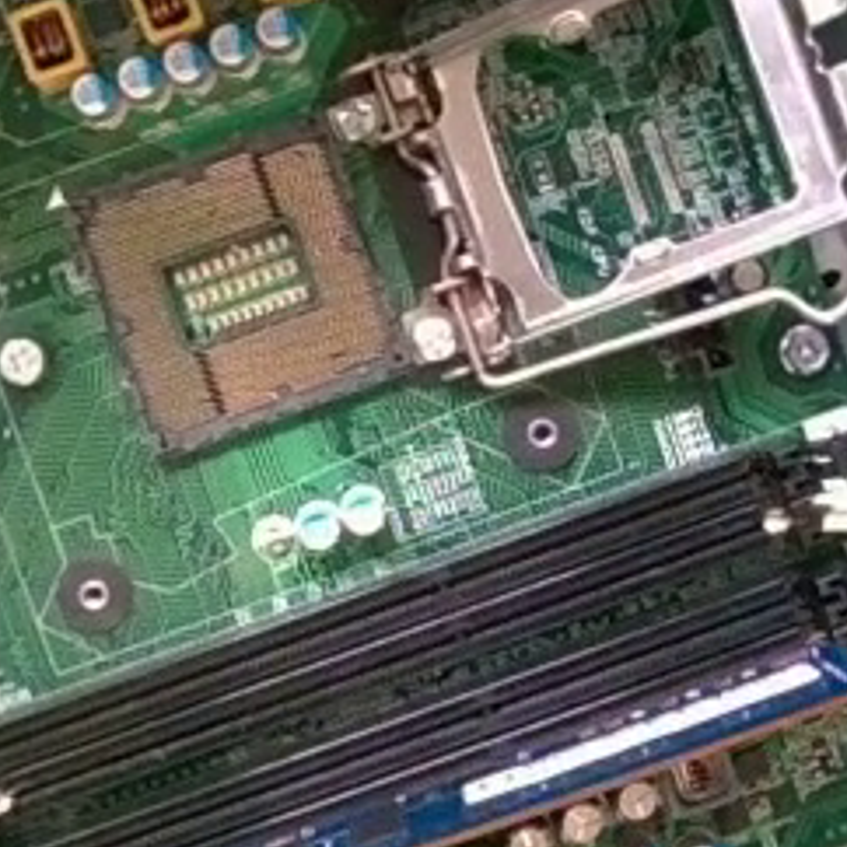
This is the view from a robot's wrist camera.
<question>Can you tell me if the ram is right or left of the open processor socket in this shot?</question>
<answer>right</answer>
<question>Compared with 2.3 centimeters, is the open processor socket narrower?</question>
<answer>No.</answer>
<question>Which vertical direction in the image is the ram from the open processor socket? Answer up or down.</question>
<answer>down</answer>
